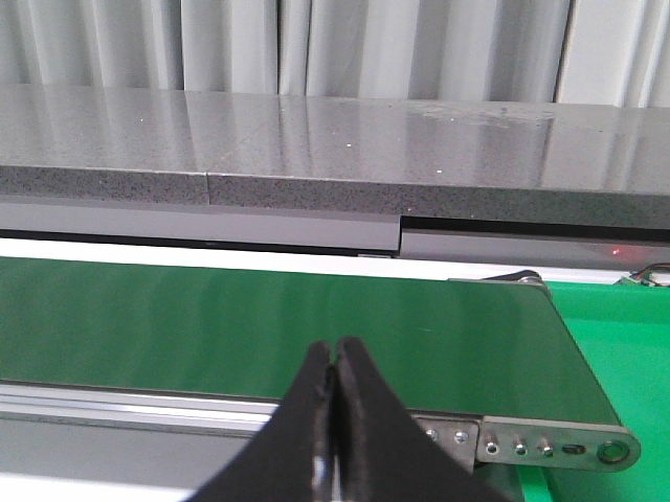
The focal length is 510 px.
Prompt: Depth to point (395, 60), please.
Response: Roughly 1082mm.

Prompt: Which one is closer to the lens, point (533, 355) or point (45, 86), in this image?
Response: Going with point (533, 355).

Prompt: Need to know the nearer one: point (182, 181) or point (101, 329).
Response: point (101, 329)

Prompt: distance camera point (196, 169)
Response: Its depth is about 587mm.

